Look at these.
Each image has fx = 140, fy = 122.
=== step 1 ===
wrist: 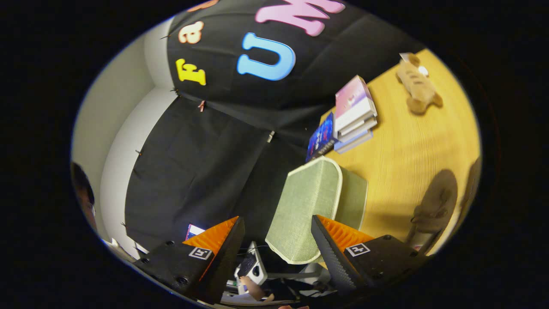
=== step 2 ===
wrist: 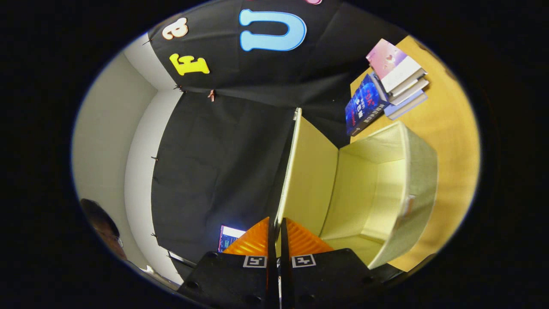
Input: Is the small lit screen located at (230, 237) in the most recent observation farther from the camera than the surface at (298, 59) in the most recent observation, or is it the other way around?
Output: The small lit screen located at (230, 237) in the most recent observation
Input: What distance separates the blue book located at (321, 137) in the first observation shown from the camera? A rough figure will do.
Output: 0.64 metres
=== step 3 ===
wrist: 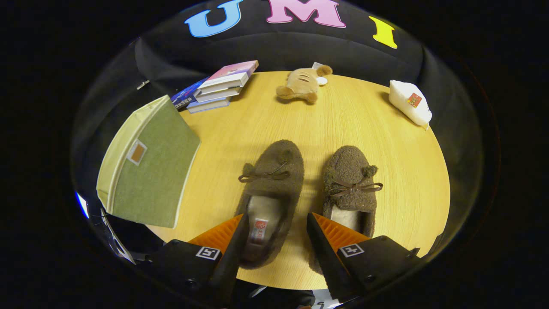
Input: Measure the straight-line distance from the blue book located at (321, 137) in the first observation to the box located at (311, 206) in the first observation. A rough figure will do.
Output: 0.46 metres
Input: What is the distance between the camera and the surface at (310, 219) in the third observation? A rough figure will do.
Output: 0.13 metres
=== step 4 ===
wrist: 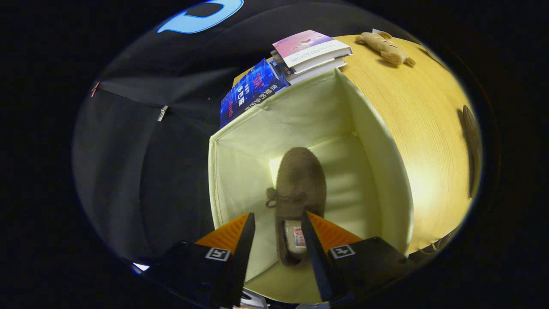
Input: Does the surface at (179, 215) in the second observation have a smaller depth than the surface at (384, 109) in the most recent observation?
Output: No
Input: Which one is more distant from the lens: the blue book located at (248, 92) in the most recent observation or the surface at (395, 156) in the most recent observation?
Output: The blue book located at (248, 92) in the most recent observation
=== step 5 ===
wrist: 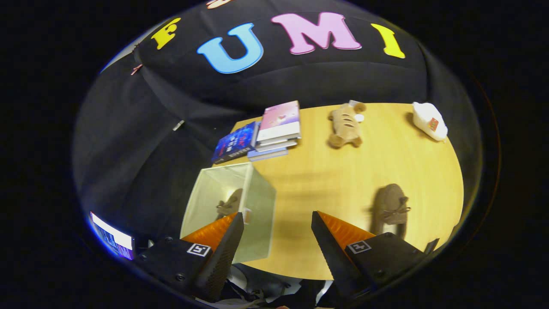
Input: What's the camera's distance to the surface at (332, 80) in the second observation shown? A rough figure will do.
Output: 0.72 metres
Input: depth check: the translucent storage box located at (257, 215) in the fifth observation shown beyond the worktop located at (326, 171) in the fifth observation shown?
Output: No
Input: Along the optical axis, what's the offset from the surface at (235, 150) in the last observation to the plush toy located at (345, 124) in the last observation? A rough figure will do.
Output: -0.15 metres
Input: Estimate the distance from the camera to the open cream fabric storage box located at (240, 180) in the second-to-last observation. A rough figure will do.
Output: 0.23 metres
